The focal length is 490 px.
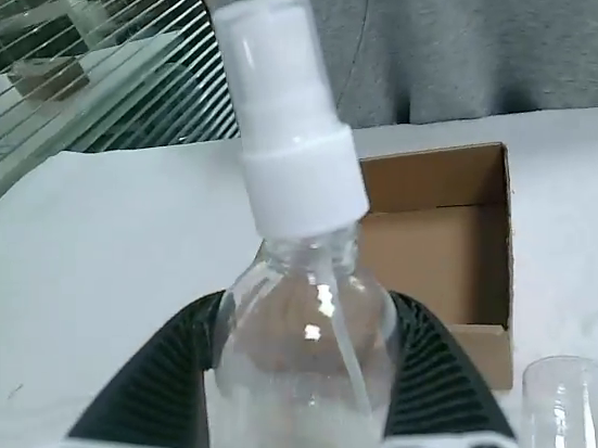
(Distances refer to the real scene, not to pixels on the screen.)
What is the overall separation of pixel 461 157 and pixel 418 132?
0.131m

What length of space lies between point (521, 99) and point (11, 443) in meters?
0.474

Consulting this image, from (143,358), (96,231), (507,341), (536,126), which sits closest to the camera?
(143,358)

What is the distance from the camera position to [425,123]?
46.6 cm

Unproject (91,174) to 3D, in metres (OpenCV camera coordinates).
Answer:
(-0.273, -0.066, 0.650)

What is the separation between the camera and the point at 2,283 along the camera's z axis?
1.693ft

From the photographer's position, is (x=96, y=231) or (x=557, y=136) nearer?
(x=557, y=136)

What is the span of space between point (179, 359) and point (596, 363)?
24.1 cm

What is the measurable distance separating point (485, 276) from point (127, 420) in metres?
0.275

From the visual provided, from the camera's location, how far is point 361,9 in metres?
0.407

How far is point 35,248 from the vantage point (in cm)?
54.7

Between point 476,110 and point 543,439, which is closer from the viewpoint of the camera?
point 543,439

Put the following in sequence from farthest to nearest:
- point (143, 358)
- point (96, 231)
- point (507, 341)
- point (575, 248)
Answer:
point (96, 231)
point (575, 248)
point (507, 341)
point (143, 358)

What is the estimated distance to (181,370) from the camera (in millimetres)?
98

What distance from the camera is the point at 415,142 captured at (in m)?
0.453

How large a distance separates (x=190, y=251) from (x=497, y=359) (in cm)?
29.0

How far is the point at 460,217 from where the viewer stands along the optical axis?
35.9cm

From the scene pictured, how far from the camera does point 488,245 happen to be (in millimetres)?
332

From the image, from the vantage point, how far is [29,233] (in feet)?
1.901

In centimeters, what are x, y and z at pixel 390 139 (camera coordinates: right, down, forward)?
(8.7, -8.1, 47.0)

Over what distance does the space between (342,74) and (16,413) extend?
0.389 meters

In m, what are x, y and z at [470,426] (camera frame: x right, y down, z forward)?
(0.028, 0.034, 0.082)

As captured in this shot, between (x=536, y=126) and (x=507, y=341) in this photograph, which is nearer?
(x=507, y=341)
